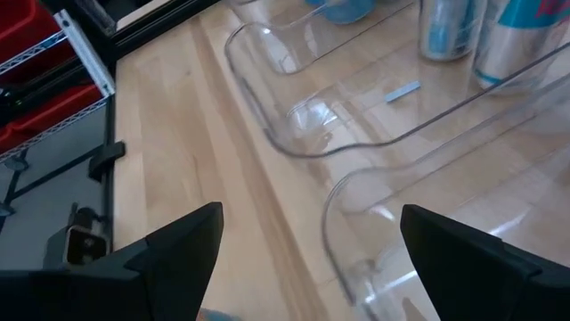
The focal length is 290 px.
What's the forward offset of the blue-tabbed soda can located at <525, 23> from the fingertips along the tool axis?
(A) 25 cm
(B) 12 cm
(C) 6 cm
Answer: B
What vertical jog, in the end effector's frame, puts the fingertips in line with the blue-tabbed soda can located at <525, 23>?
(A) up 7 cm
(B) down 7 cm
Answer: A
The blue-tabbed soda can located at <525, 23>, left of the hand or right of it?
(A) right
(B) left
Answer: A
